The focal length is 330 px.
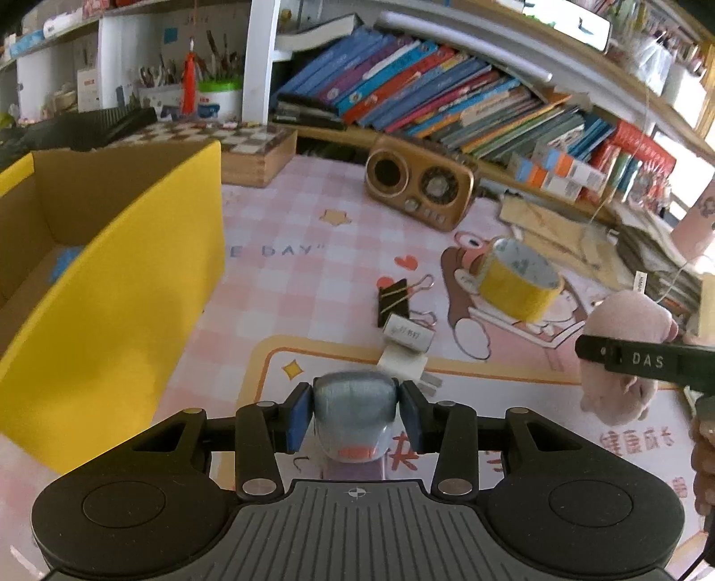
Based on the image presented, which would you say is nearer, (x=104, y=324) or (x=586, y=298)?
(x=104, y=324)

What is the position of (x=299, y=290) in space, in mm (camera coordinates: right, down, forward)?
(-49, -15, 274)

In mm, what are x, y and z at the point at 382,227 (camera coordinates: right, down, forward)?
(26, -92, 369)

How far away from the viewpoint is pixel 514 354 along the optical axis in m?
0.27

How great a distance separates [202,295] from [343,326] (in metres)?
0.11

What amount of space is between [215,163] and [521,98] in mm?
539

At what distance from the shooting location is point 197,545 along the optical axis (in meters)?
0.04

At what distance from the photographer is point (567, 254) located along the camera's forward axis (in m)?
0.42

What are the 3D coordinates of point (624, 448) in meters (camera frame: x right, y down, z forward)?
(0.235, 0.125, 0.207)

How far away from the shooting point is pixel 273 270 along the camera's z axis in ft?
0.94

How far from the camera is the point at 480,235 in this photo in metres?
0.41

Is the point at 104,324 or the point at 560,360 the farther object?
the point at 560,360

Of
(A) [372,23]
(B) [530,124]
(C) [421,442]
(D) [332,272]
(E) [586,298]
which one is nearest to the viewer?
(C) [421,442]

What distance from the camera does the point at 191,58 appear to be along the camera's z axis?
1.278 feet

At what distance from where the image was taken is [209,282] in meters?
0.24

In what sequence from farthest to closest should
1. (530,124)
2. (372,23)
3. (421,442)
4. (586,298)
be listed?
(530,124), (372,23), (586,298), (421,442)

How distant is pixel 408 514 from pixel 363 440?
0.08 metres

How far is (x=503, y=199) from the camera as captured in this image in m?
0.51

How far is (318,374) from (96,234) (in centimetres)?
25.8

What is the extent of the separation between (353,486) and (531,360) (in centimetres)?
25.5

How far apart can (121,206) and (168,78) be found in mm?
551

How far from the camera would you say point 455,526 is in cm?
4.8

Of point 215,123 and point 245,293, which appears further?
point 215,123
